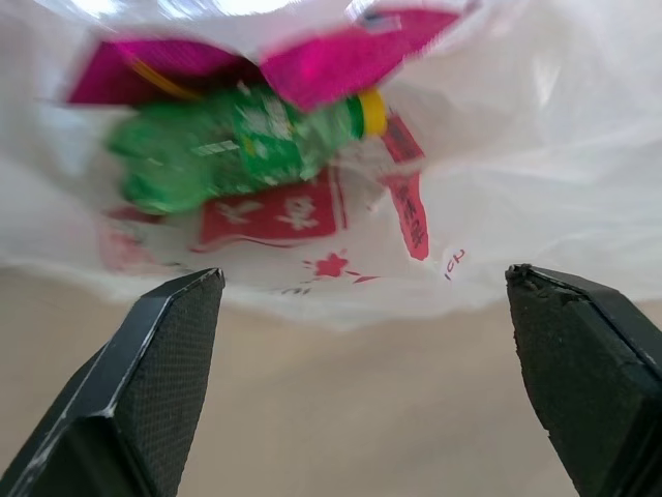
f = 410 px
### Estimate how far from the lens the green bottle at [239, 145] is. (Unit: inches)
7.0 inches from the camera.

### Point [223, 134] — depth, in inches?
Around 6.9 inches.

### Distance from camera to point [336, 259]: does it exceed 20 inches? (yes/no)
No.

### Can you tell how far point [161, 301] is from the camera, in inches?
About 2.9 inches from the camera.

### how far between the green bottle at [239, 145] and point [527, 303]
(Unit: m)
My estimate is 0.132 metres.

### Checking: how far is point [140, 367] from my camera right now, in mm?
It's about 61 millimetres away.

